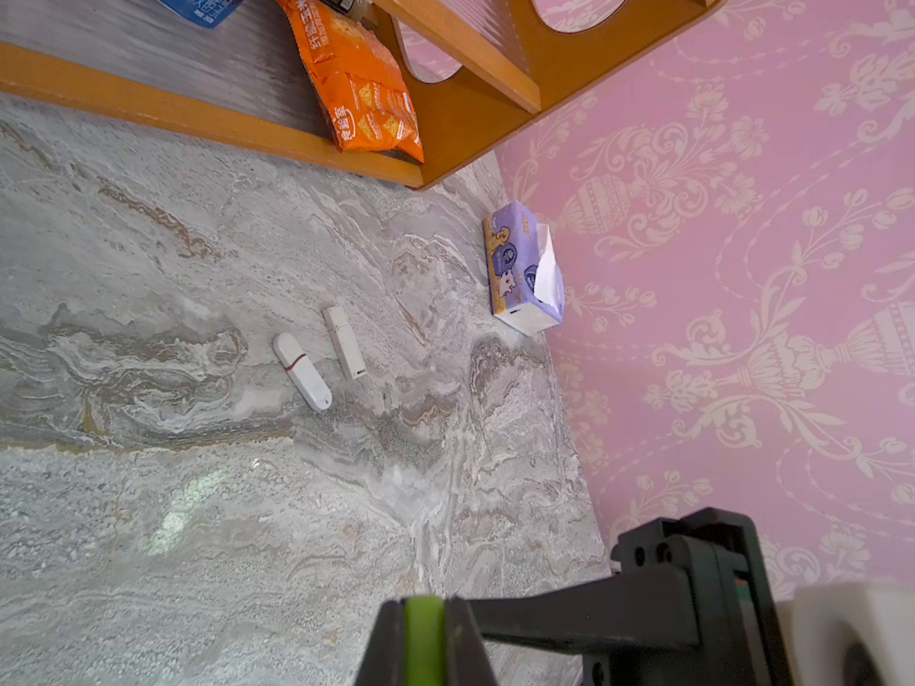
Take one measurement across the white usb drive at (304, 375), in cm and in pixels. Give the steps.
True size ≈ 5.8 cm
Opposite edges: (278, 335), (326, 408)
Apparent size = √((326 - 278)² + (408 - 335)²) = 87 px
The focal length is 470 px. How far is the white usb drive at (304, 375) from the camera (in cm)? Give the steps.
Distance = focal length × true size / apparent size = 470 × 5.8 / 87 = 31.3 cm
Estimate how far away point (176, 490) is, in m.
0.249
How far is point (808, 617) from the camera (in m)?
0.086
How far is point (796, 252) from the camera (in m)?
0.583
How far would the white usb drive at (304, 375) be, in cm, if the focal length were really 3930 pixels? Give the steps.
Distance = focal length × true size / apparent size = 3930 × 5.8 / 87 = 262.0 cm
